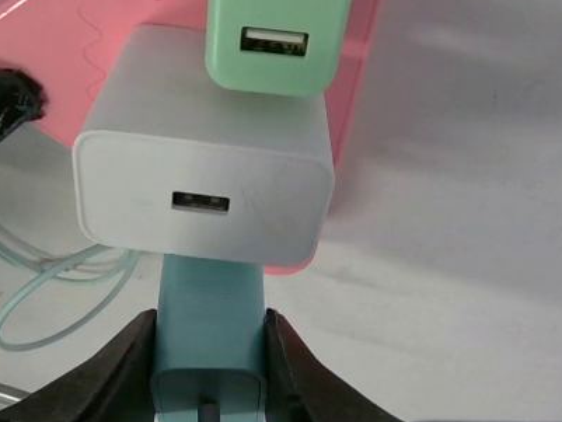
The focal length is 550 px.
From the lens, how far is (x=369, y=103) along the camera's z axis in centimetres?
19.8

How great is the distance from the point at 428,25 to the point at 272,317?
10.5 centimetres

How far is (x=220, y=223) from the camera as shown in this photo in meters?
0.118

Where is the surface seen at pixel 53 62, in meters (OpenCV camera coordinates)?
(-0.065, -0.042, 0.155)

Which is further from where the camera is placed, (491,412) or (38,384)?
(38,384)

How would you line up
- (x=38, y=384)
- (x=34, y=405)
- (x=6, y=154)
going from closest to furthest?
(x=34, y=405)
(x=6, y=154)
(x=38, y=384)

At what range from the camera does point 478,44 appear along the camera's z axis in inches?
7.06

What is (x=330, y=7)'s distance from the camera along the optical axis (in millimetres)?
104

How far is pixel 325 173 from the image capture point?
0.366 feet

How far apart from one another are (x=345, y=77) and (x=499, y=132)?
0.226ft

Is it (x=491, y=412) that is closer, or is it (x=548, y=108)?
(x=548, y=108)

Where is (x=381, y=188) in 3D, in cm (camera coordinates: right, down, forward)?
(3.8, -0.8, 21.8)

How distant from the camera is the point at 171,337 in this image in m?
0.119

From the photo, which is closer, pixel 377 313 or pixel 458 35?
pixel 458 35

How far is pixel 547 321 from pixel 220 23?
8.02 inches

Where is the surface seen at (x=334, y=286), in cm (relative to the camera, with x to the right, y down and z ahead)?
(2.4, 3.5, 25.4)

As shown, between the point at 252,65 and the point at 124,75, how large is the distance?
34 mm

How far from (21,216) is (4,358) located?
145mm

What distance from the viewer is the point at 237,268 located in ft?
0.454

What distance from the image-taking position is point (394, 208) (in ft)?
0.729

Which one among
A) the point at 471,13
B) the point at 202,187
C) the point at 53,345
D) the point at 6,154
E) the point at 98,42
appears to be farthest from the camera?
the point at 53,345

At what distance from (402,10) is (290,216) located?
0.093 metres

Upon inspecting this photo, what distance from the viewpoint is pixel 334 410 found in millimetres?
81
